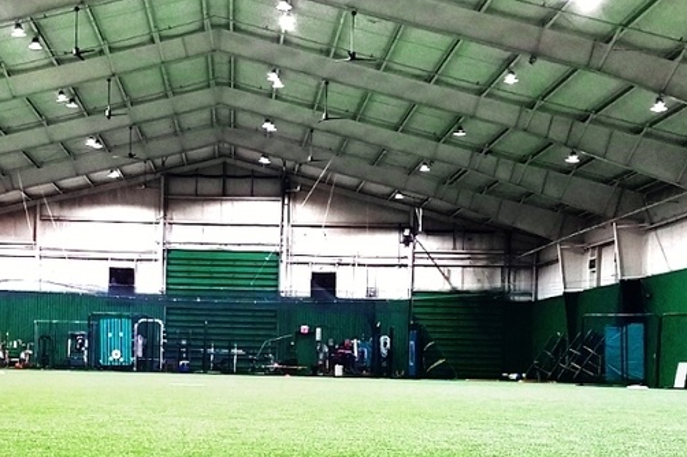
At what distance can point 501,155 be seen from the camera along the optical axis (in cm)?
2522

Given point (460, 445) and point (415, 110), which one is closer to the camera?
point (460, 445)

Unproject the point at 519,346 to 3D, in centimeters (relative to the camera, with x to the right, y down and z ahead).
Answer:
(613, 428, 3202)

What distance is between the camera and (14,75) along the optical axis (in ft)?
66.7

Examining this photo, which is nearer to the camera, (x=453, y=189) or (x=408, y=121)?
(x=408, y=121)

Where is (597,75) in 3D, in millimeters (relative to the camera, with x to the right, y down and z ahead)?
(4932, -2937, 18855)

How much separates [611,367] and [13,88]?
17742mm

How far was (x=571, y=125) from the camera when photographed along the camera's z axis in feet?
70.4

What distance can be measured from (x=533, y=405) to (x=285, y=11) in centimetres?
1065

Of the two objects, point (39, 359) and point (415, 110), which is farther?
point (39, 359)

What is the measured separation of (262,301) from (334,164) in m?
5.62

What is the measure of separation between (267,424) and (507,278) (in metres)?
27.9

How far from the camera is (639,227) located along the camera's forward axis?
25.9m

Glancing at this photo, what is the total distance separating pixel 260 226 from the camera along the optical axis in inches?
1238

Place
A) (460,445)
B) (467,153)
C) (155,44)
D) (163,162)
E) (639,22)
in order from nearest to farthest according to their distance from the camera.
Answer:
(460,445)
(639,22)
(155,44)
(467,153)
(163,162)

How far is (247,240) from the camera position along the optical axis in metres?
31.3

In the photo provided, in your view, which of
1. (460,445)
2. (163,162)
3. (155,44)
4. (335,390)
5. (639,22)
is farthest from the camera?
(163,162)

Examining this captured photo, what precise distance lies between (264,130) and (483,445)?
79.2ft

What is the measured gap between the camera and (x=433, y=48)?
63.0ft

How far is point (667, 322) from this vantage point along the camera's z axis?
24021mm

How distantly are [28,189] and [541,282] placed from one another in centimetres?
1807

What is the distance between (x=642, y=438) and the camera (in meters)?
4.96

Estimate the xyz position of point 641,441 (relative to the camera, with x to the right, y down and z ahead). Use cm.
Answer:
(154, 113, 476)
